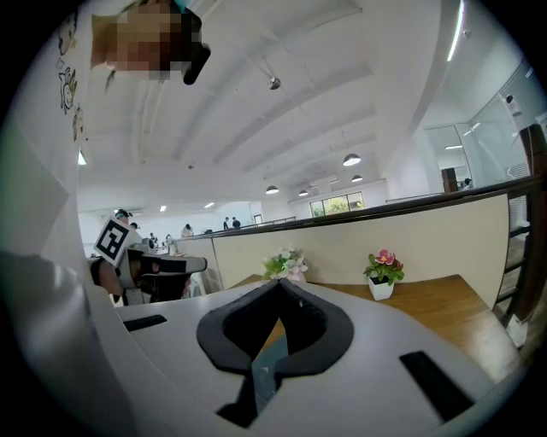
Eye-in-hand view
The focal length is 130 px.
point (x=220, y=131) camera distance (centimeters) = 288.8
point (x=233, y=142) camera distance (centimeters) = 343.7
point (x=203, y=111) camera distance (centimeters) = 215.8
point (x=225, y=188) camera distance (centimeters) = 456.5
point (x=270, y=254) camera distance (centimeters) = 67.1
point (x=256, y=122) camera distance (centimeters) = 295.8
